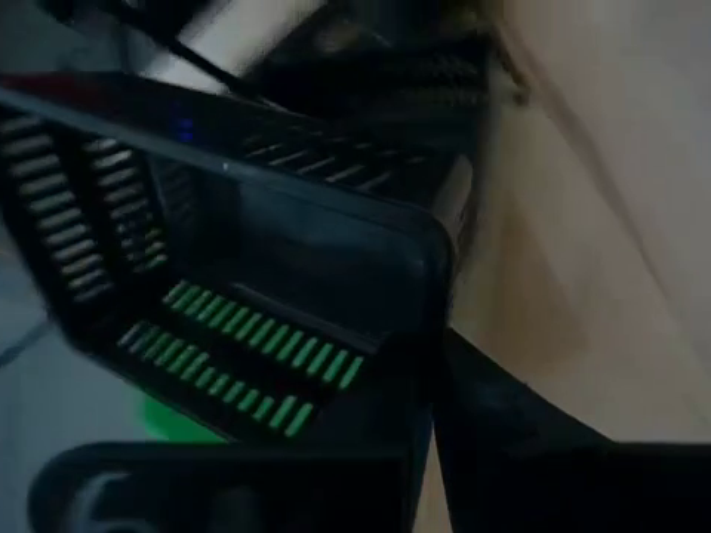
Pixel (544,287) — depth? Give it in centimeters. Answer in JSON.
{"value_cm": 27.9}
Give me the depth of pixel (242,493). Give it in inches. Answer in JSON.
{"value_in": 1.4}
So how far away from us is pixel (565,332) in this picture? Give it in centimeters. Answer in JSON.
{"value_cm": 26.8}
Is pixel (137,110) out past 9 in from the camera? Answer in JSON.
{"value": false}
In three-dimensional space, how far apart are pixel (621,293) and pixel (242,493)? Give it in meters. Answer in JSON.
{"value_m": 0.270}
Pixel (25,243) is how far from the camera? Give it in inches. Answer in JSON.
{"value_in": 6.3}
